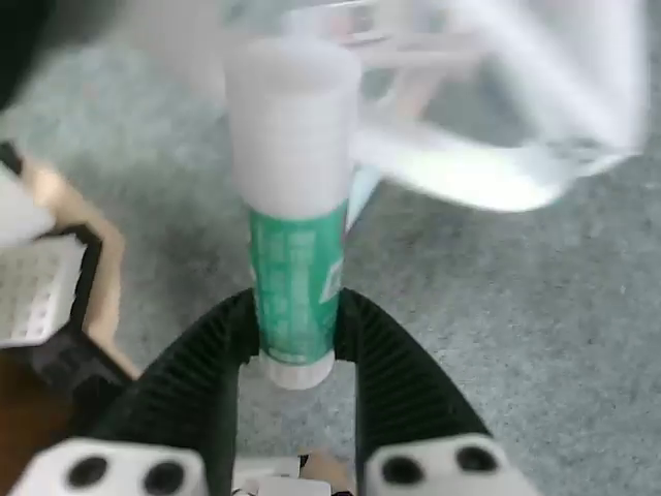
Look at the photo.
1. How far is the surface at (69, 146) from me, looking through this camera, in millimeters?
Around 226 mm.
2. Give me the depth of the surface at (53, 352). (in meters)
Around 0.253 m.
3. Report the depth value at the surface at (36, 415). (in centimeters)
Around 24.6 cm.
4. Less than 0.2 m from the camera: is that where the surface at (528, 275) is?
No.
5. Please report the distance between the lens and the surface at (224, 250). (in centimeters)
Around 24.1 cm.
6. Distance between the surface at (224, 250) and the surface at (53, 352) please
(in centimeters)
Around 11.0 cm.
